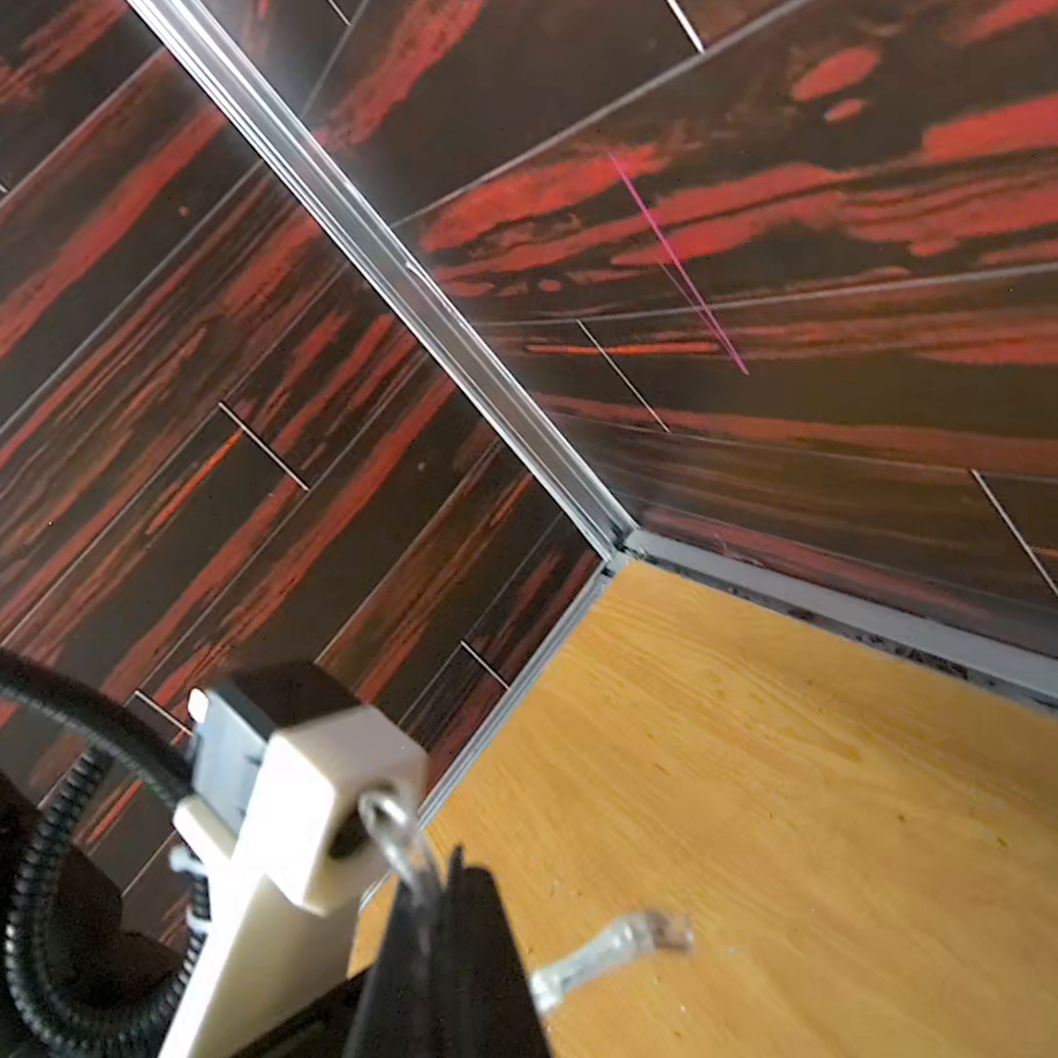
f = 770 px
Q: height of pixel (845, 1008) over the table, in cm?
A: 0.0 cm.
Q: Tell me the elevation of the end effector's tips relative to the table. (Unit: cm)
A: 37.4 cm.
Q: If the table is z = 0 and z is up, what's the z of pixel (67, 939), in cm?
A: 36.3 cm.
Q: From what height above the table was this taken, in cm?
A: 43.9 cm.
